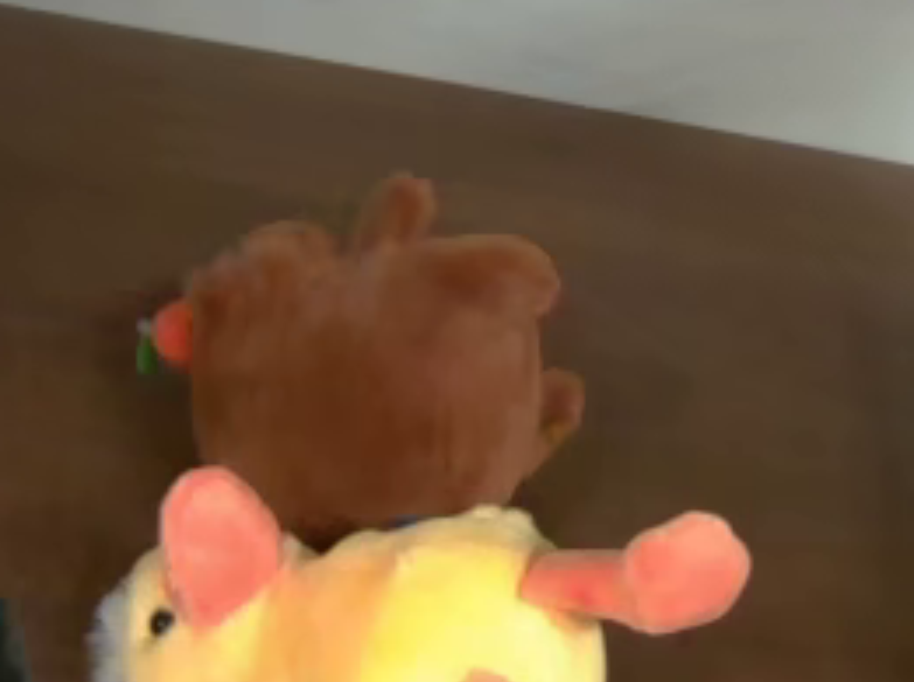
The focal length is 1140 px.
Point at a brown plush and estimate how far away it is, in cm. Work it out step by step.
Location: (379, 400)
Endpoints: (196, 437), (555, 298)
Size in the image = sqrt((555 - 196)^2 + (437 - 298)^2) = 385 px
Real size ≈ 10.3 cm
Depth = focal length * real size / size in the image = 1140 * 10.3 / 385 = 30.5 cm
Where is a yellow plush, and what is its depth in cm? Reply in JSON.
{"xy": [386, 666], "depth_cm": 21.9}
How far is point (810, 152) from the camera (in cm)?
62.5
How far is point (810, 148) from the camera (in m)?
0.630
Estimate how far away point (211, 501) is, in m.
0.242
